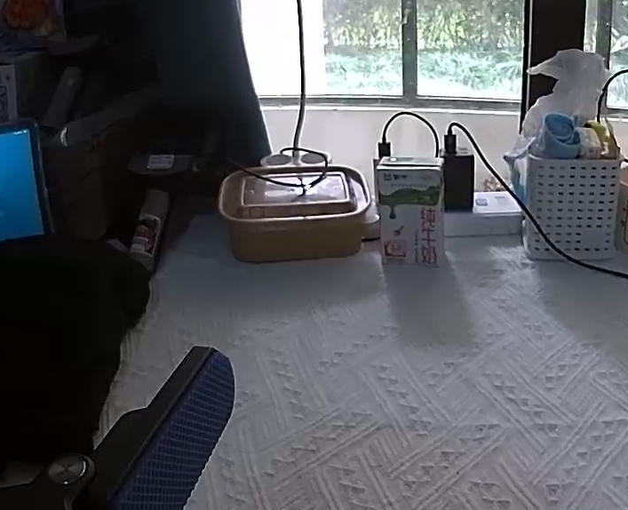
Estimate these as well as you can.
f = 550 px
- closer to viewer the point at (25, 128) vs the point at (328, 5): The point at (25, 128)
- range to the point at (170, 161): 23.4 inches
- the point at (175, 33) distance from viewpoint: 23.9 inches
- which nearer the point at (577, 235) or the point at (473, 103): The point at (577, 235)
